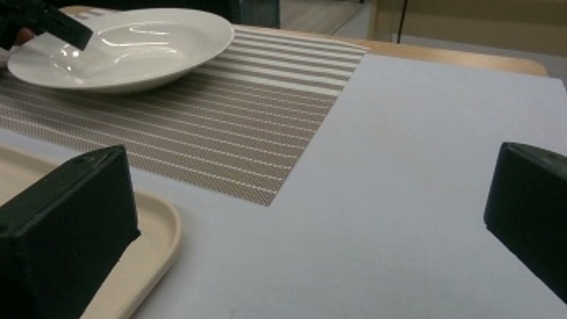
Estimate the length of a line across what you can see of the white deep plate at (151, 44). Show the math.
Real size ≈ 20.0 cm
Edge pixels: (8, 65), (231, 40)
Apparent size = √((231 - 8)² + (65 - 40)²) = 224 px
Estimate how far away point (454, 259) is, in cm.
18.6
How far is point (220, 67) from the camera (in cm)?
38.5
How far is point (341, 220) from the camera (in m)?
0.210
